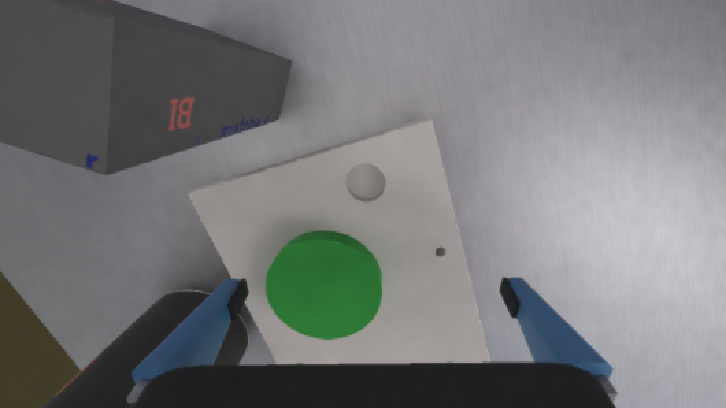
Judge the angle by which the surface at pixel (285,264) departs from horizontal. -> 0°
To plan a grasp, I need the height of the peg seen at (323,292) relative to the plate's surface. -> 1 cm
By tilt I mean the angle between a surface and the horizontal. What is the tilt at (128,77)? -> 90°
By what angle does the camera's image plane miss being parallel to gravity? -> 71°
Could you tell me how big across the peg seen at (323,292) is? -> 5 cm
